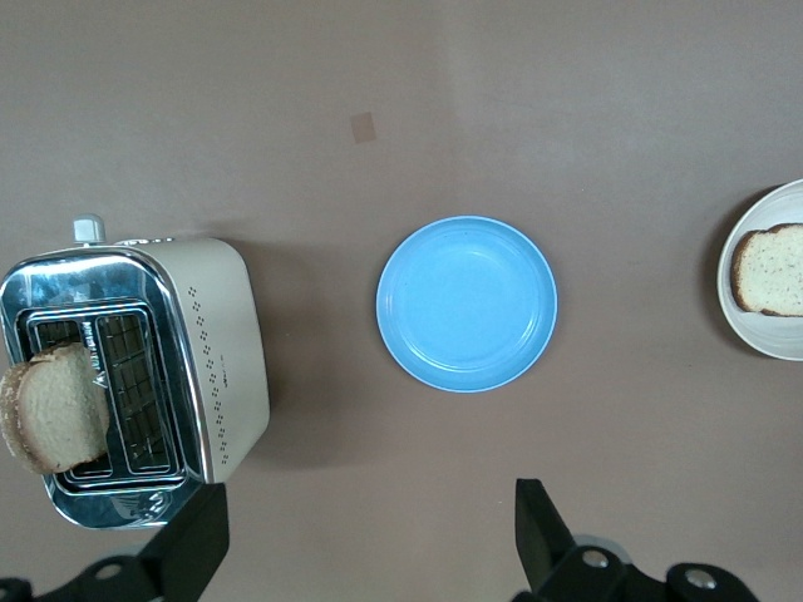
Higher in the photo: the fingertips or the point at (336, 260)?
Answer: The point at (336, 260) is higher in the photo.
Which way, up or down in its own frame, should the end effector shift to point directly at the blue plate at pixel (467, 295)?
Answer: For pointing at the blue plate at pixel (467, 295), the required vertical shift in the tool frame is up.
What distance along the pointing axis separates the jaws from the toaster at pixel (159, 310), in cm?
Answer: The toaster at pixel (159, 310): 22.7 cm.
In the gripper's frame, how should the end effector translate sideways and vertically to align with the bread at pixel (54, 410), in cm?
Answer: The in-plane displacement from the gripper axis to the bread at pixel (54, 410) amounts to 27.1 cm to the left and 4.1 cm down.
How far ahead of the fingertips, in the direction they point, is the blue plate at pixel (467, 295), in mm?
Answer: The blue plate at pixel (467, 295) is 388 mm ahead.
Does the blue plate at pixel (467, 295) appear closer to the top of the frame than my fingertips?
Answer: Yes.
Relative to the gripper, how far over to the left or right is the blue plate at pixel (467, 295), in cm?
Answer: 7.9 cm to the right, roughly.
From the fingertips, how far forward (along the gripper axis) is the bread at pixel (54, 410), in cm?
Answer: 21.8 cm.
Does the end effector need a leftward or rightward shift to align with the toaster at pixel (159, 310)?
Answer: Left.
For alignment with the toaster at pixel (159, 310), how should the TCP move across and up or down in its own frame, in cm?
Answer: To center the toaster at pixel (159, 310) on the tool axis, the gripper moves 18.7 cm to the left and 3.9 cm up.
